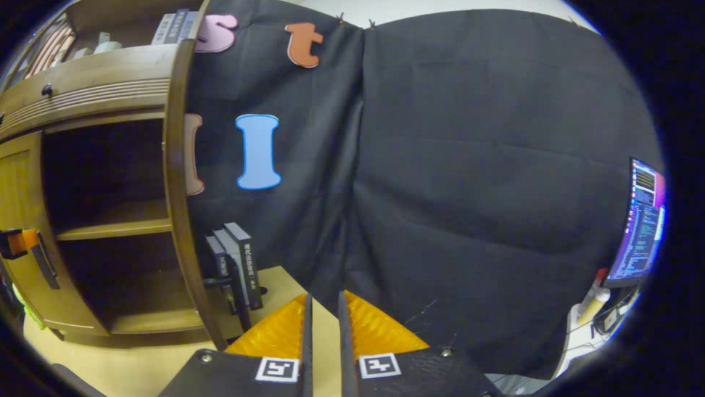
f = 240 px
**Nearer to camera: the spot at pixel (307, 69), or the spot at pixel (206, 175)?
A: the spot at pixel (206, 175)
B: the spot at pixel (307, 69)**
A

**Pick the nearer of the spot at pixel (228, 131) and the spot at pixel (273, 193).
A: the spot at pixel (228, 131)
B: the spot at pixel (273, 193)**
A

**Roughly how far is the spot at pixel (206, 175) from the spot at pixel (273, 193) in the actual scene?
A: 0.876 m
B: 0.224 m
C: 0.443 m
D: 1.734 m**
B

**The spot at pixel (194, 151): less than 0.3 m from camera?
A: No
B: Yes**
A

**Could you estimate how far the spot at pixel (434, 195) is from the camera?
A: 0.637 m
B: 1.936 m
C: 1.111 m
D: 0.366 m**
A

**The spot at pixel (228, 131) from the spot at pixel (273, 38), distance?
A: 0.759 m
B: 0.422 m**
B

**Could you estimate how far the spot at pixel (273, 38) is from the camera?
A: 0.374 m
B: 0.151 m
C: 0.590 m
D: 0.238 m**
C

